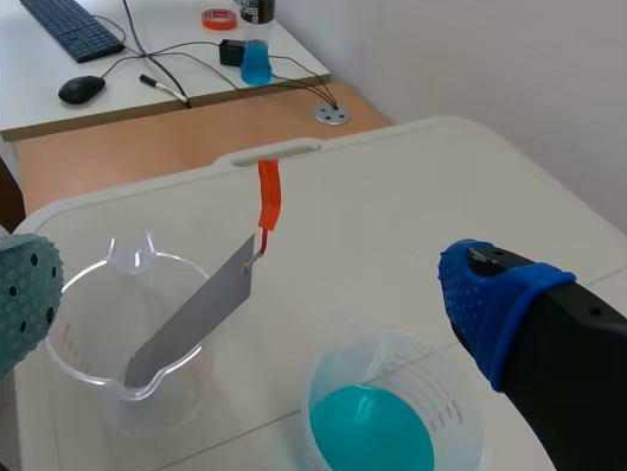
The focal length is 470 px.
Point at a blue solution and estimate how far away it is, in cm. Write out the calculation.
Location: (256, 67)
Opposite edges: (256, 40), (256, 84)
Span in the image = 84 - 40 = 44 px
True span: about 8.7 cm
Depth = focal length * true span / span in the image = 470 * 8.7 / 44 = 92.9 cm
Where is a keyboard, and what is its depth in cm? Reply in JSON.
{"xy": [77, 31], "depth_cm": 106.3}
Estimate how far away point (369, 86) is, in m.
0.980
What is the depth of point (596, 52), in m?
0.561
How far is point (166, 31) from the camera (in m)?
1.120
